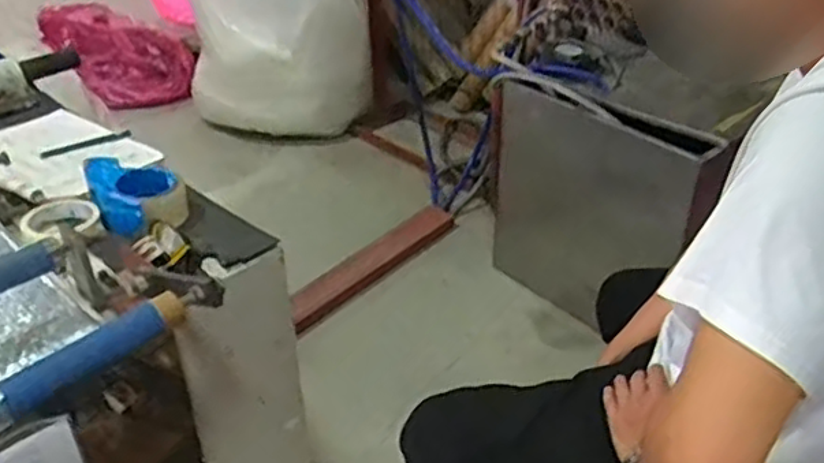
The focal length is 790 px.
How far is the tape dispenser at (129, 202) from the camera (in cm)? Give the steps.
Endpoints: (90, 196), (187, 197)
True size ≈ 13.4 cm
Size in the image = √((187 - 90)² + (197 - 196)²) = 97 px
Distance = focal length × true size / size in the image = 790 × 13.4 / 97 = 109.1 cm
